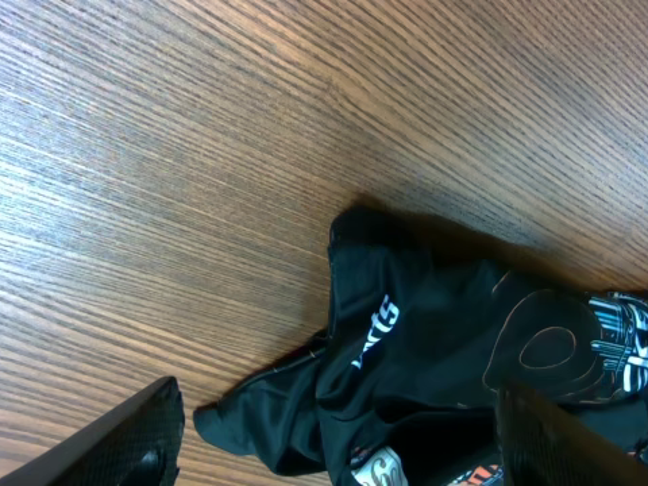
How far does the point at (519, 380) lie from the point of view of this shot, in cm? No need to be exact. The depth is 20 cm.
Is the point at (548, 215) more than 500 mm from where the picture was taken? No
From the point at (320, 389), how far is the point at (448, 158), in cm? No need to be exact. Just about 12 cm.
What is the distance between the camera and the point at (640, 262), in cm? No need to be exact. I'd estimate 22 cm.
